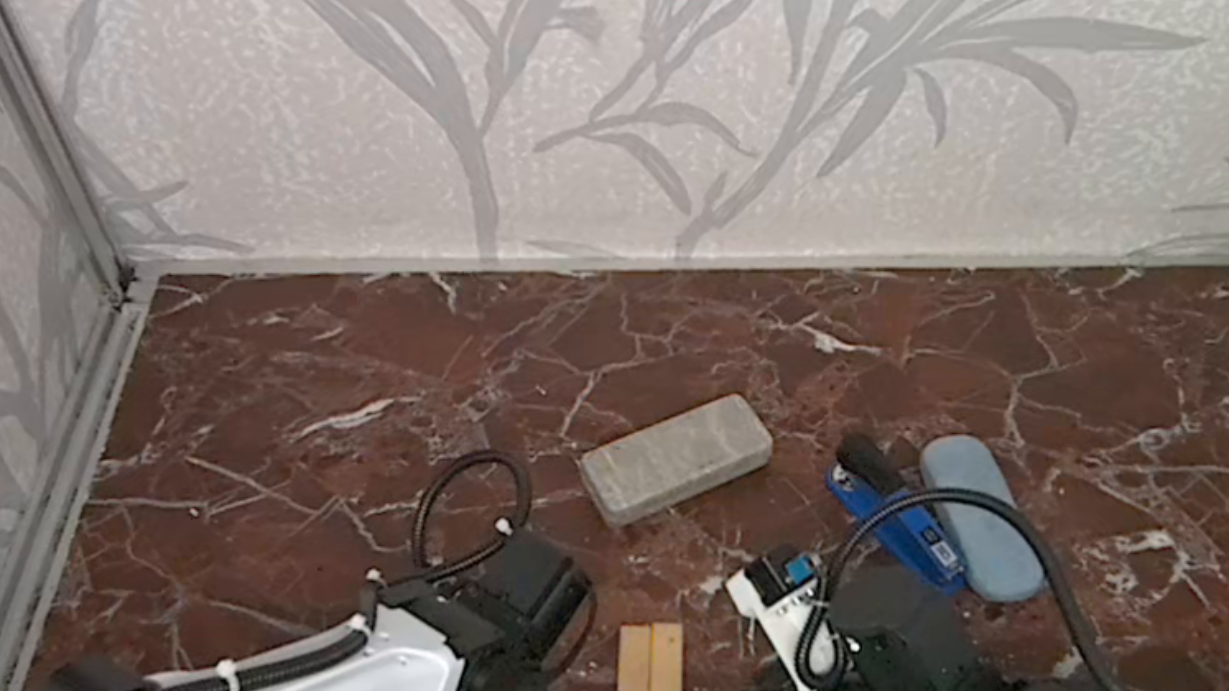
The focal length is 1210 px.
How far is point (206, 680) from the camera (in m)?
0.509
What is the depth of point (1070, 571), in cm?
102.0
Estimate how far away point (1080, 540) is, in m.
1.040
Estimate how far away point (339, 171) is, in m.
1.195
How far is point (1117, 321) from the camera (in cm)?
120.3
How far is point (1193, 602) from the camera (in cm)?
100.3
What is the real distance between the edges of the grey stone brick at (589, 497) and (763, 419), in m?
0.170
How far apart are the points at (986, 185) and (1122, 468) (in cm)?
31.6
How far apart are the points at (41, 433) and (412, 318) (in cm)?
36.8
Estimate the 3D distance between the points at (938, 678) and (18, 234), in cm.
92.1
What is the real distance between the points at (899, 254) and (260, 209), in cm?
66.3
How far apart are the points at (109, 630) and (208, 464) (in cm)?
17.0
